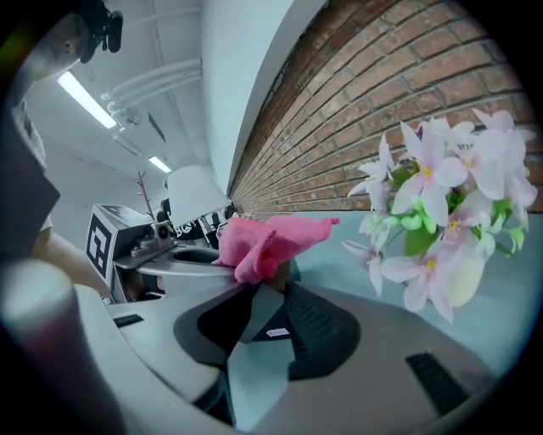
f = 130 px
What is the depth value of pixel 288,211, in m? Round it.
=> Roughly 0.95 metres from the viewpoint.
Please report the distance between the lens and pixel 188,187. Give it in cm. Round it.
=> 35 centimetres.
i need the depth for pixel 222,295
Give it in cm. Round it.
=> About 7 centimetres.
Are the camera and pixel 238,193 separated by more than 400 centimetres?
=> No.
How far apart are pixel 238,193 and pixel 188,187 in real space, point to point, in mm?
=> Roughly 2143 millimetres in a straight line.
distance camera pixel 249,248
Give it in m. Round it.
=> I'd say 0.11 metres.
